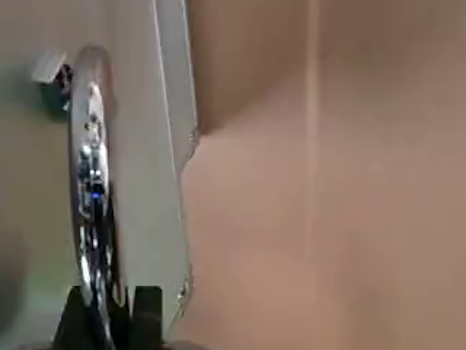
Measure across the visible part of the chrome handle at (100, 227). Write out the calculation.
True size ≈ 1.0 cm
Opposite edges: (73, 229), (117, 226)
Apparent size = √((117 - 73)² + (229 - 226)²) = 44 px
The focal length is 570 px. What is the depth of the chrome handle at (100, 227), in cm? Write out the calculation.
Distance = focal length · true size / apparent size = 570 · 1.0 / 44 = 13.0 cm
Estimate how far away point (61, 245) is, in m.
0.19
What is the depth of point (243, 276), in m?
0.47
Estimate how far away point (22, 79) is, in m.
0.17
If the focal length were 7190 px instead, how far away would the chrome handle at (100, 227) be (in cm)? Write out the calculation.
Distance = focal length · true size / apparent size = 7190 · 1.0 / 44 = 163.4 cm
